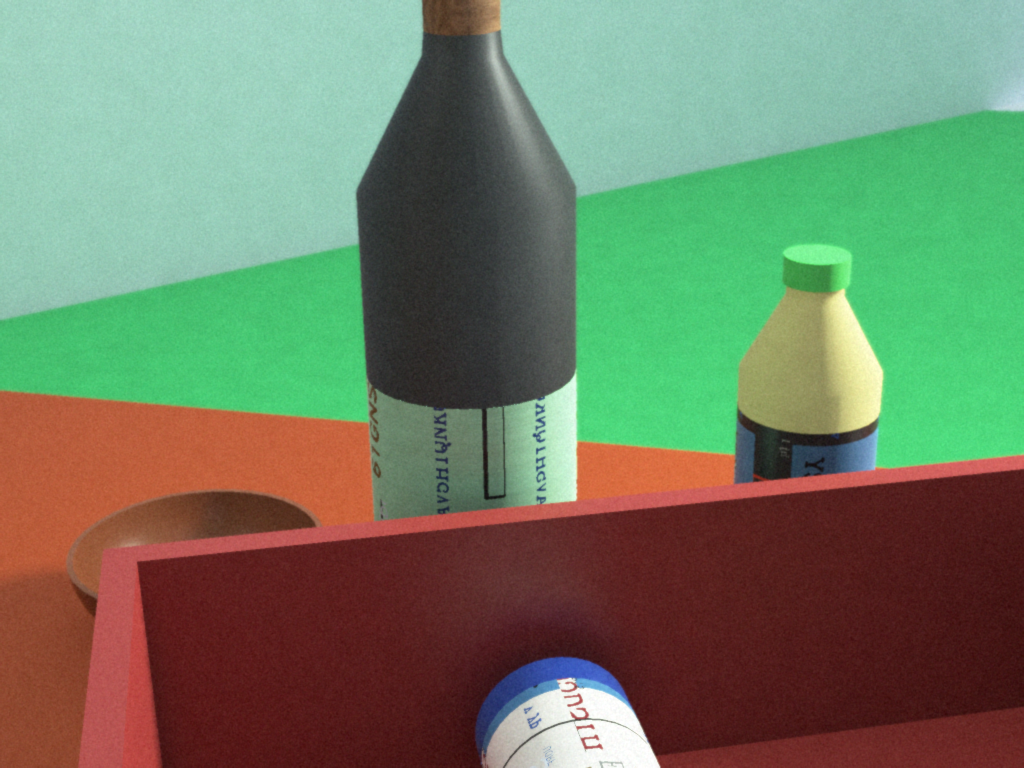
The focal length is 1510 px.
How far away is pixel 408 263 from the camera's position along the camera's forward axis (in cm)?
57.7

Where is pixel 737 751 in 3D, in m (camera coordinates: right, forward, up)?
(0.095, 0.636, -0.155)

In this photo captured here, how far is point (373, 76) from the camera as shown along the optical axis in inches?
135.09

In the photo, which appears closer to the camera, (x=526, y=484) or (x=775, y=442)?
(x=526, y=484)

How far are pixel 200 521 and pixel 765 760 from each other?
0.319 m

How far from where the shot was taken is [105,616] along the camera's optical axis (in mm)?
520

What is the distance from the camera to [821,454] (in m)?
0.681

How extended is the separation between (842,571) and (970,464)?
69 mm

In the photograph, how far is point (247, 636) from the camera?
576 mm

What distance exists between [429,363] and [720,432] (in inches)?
77.37

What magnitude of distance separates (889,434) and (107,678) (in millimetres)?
2149

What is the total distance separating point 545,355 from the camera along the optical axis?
1.963 ft

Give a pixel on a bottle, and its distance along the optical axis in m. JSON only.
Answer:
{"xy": [468, 285], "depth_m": 0.574}

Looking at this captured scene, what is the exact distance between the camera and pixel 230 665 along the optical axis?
0.579m

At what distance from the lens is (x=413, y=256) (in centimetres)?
57.4

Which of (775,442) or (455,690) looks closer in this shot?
(455,690)

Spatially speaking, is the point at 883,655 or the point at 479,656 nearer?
the point at 479,656

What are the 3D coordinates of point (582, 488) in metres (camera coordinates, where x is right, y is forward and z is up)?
(0.041, 0.876, -0.061)
